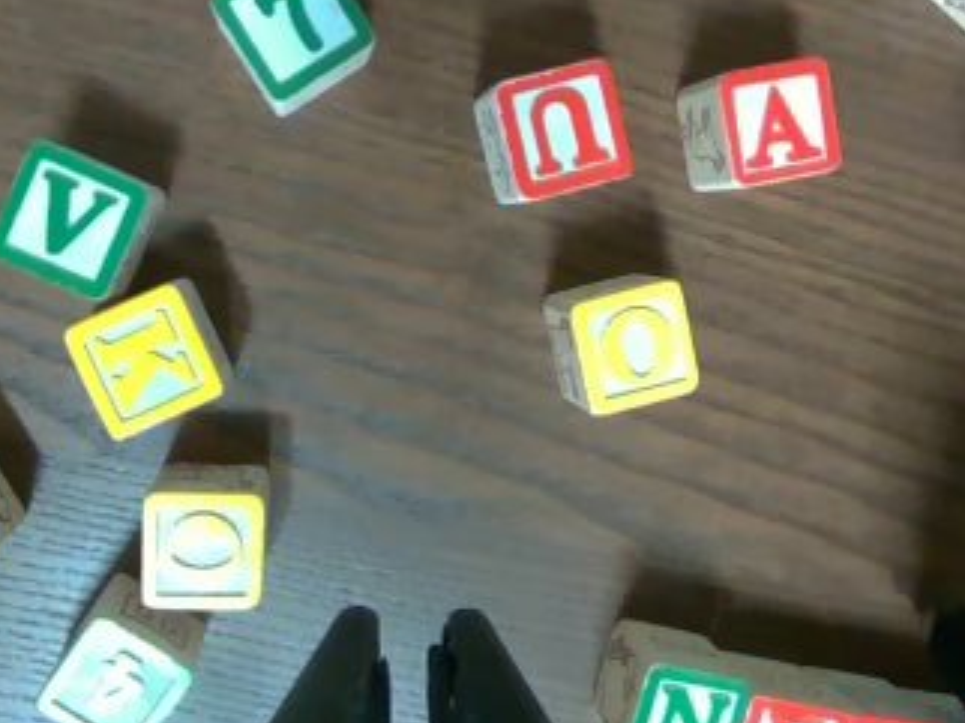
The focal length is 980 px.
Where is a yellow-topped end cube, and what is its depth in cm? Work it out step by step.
Position in the image: (618, 319)
Edges: (554, 359), (692, 329)
Size in pixels = sqrt((692 - 554)^2 + (359 - 329)^2) = 141 px
Real size: about 3.6 cm
Depth = focal length * real size / size in pixels = 980 * 3.6 / 141 = 25.0 cm
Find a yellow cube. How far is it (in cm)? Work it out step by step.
Position in the image: (145, 349)
Edges: (85, 389), (213, 330)
Size in pixels = sqrt((213 - 85)^2 + (389 - 330)^2) = 141 px
Real size: about 3.4 cm
Depth = focal length * real size / size in pixels = 980 * 3.4 / 141 = 23.6 cm
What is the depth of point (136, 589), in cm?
26.4
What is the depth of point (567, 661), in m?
0.287
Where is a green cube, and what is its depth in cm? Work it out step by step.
Position in the image: (79, 214)
Edges: (12, 194), (138, 251)
Size in pixels = sqrt((138 - 12)^2 + (251 - 194)^2) = 138 px
Real size: about 3.2 cm
Depth = focal length * real size / size in pixels = 980 * 3.2 / 138 = 22.7 cm
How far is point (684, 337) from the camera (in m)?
0.250
